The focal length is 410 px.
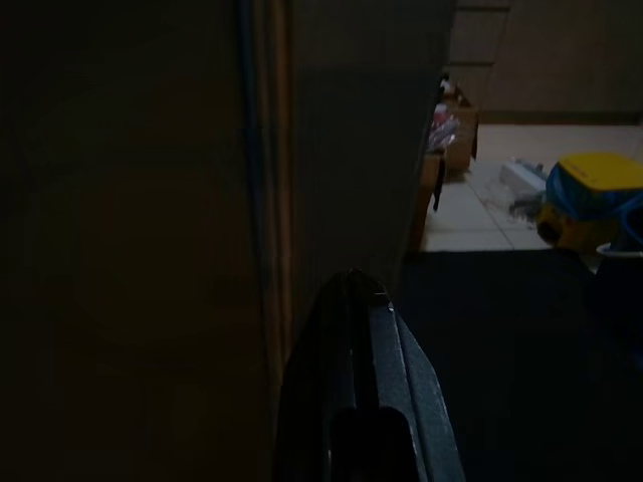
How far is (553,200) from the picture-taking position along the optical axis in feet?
3.89

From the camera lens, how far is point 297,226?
0.10m

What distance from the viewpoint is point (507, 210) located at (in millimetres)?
1346

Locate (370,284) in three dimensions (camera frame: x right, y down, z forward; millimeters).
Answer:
(10, 9, 91)

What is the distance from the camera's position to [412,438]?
0.06m

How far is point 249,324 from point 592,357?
1.07 m

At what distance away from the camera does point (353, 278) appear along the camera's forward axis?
0.09 m

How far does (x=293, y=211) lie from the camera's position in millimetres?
102

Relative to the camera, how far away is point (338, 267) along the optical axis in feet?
0.35

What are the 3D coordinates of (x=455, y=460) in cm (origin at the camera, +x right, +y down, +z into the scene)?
(2.1, 3.5, 6.5)

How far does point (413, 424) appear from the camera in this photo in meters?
0.07

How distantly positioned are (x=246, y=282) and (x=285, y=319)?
0.02 meters

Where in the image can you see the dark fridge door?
(151,220)

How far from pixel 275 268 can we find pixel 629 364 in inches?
44.05
